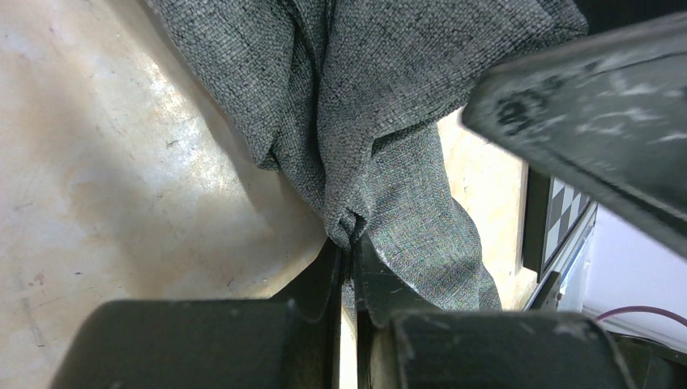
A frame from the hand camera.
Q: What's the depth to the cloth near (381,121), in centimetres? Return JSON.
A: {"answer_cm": 8.6}
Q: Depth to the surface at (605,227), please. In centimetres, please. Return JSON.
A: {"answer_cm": 61.1}
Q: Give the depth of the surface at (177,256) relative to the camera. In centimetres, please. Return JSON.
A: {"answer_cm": 10.6}
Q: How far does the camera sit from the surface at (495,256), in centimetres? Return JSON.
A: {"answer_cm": 30.2}
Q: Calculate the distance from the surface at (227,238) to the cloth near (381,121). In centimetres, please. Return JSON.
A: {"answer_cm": 6.6}
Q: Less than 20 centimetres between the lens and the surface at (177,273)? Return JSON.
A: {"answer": true}
